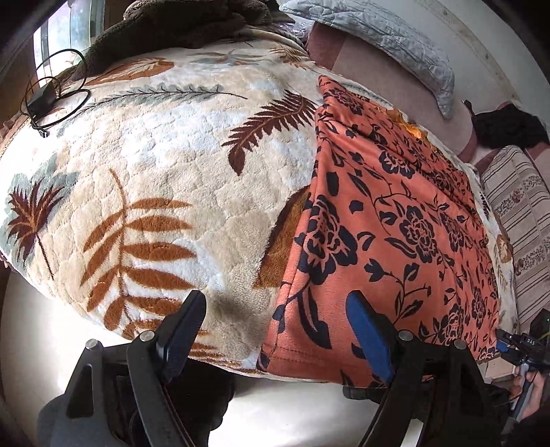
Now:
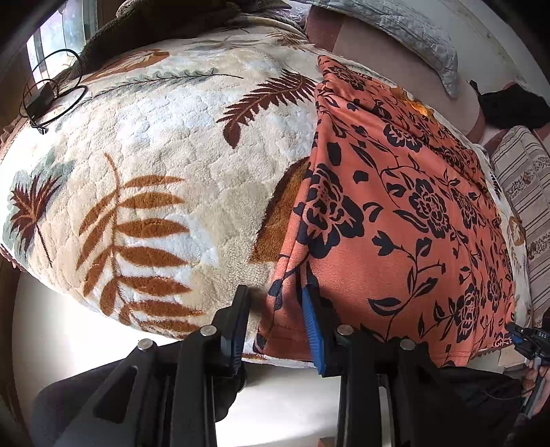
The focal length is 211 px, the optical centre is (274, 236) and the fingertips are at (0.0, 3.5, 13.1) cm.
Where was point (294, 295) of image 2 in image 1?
[296, 319]
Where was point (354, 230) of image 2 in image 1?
[349, 259]
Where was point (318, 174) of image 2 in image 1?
[318, 205]
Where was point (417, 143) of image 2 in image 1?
[410, 169]
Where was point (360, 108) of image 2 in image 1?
[358, 135]
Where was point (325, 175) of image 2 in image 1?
[324, 206]
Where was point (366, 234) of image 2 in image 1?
[359, 262]
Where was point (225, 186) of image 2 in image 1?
[231, 214]
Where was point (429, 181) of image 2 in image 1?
[420, 207]
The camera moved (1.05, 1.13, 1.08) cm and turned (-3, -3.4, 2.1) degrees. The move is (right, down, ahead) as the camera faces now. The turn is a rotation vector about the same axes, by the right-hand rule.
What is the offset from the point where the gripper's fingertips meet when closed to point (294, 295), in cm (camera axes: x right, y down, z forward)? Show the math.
Match in image 1: (296, 319)
Lens distortion: small
Corrected for the turn = (296, 319) rotated by (3, 3.4, -2.1) degrees = (311, 306)
Disparity in x = 311 − 294 = 17 px
Pixels from centre = 311 − 274 = 37 px
Depth = (focal length × move right − pixels from centre × move ahead) ÷ disparity = (211 × 1.05 − 37 × 1.08) ÷ 17 = (221.55 − 39.96) ÷ 17 = 181.59 ÷ 17 = 10.7 cm
Right of the camera = (x − centre x) × depth ÷ focal length = (294 − 274) × 10.7 ÷ 211 = 1.0 cm
Down from the camera = (y − centre y) × depth ÷ focal length = (295 − 236) × 10.7 ÷ 211 = 3.0 cm
From the fingertips = (right, down, depth) − fingertips = (1.0, 3.0, 10.7) − (0.0, 3.5, 13.1) = (1.0, -0.5, -2.4) cm
Is that point where the fingertips would close? yes
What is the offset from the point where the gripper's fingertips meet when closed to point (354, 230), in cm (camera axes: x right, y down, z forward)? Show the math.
Match in image 1: (349, 259)
Lens distortion: small
Corrected for the turn = (349, 259) rotated by (3, 3.4, -2.1) degrees = (364, 245)
Disparity in y = 245 − 230 = 15 px
Pixels from centre = 245 − 236 = 9 px
Depth = (focal length × move down − pixels from centre × move ahead) ÷ disparity = (211 × 1.13 − 9 × 1.08) ÷ 15 = (238.43 − 9.72) ÷ 15 = 228.71 ÷ 15 = 15.2 cm
Right of the camera ≈ 6.1 cm
Down from the camera ≈ -0.4 cm
From the fingertips = (right, down, depth) − fingertips = (6.1, -0.4, 15.2) − (0.0, 3.5, 13.1) = (6.1, -3.9, 2.1) cm
Is that point where the fingertips would close? no
